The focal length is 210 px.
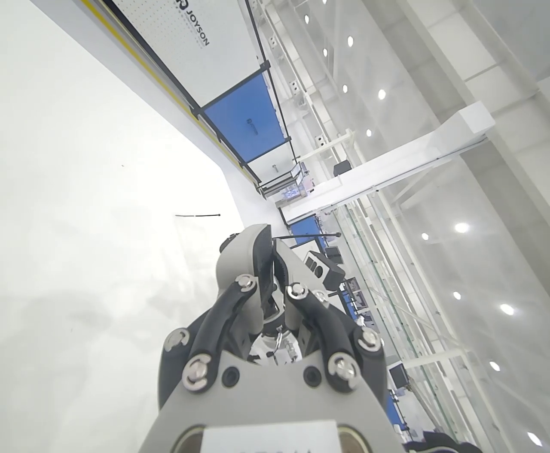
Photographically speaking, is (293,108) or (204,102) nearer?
(204,102)

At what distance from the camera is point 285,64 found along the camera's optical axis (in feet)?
16.289

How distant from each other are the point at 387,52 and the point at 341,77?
1491 millimetres

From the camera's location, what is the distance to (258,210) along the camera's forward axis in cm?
304.9

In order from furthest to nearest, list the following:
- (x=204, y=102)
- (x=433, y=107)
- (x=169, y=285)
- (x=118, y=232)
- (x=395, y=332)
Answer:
(x=395, y=332), (x=433, y=107), (x=204, y=102), (x=169, y=285), (x=118, y=232)

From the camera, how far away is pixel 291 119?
16.486 ft

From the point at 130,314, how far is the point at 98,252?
8.0cm

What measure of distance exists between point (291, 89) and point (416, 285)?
5.621m

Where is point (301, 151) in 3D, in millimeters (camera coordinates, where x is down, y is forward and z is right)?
(-2212, 4988, 823)

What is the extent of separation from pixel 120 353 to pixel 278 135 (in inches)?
115.67

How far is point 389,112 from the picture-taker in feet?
12.043

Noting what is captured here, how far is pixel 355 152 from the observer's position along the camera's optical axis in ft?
15.378

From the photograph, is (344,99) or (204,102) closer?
(204,102)

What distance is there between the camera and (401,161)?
300.5cm

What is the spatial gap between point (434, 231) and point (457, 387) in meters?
3.377

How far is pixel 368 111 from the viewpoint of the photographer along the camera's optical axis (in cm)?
415.1

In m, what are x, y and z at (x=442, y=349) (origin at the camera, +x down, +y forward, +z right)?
(2.488, 4.208, 3.847)

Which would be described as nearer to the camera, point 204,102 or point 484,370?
point 204,102

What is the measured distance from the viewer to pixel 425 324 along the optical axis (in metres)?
4.197

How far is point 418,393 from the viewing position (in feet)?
13.357

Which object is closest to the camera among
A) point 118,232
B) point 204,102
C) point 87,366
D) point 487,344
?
point 87,366

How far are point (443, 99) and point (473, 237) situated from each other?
7.157 feet

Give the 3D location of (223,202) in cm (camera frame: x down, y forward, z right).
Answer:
(-10.9, 60.7, -14.4)
